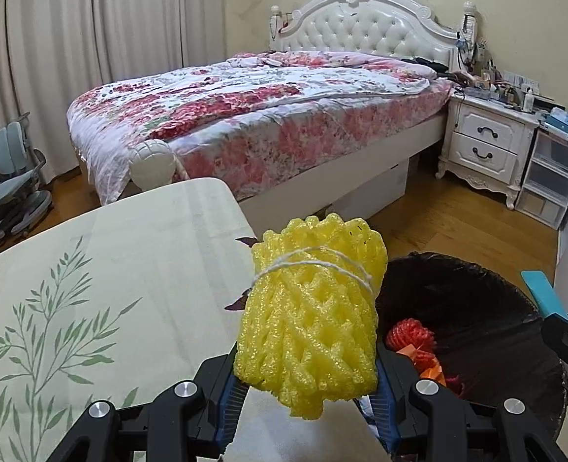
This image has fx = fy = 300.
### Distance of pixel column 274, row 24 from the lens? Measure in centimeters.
249.0cm

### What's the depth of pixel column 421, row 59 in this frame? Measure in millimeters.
1591mm

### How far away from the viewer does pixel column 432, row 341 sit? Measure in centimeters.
32.9cm

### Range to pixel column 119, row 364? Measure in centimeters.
16.5cm

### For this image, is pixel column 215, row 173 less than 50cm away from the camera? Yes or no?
no

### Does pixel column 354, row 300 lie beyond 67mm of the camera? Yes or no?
yes

